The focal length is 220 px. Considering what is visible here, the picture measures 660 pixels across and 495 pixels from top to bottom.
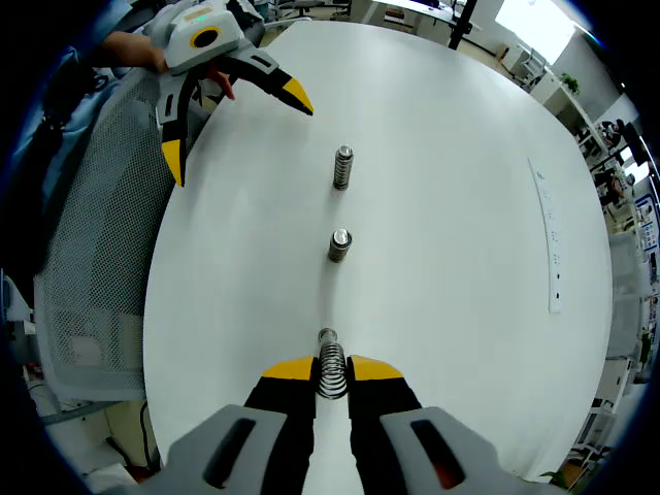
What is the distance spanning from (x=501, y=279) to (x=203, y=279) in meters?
0.348

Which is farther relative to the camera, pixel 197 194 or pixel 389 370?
pixel 197 194

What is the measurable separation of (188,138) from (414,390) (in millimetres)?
441

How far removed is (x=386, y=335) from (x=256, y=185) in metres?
0.209

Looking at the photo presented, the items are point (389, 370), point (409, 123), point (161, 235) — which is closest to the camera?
point (389, 370)

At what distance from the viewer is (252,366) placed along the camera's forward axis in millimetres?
183

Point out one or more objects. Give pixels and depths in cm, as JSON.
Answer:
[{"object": "spring", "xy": [330, 369], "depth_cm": 10.2}]

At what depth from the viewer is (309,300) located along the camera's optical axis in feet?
0.656

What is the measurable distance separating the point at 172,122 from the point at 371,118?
9.62 inches

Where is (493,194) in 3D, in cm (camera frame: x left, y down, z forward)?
(-22.6, -8.7, 23.9)

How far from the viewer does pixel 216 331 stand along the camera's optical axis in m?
0.188

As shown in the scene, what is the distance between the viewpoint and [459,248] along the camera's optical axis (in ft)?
0.717

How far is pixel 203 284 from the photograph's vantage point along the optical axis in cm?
19.7

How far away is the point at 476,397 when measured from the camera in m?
0.182

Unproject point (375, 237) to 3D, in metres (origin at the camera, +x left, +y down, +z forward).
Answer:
(-0.042, -0.018, 0.216)

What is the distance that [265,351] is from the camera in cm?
18.7

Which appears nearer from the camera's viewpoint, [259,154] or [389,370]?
[389,370]

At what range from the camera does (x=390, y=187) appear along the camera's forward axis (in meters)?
0.229
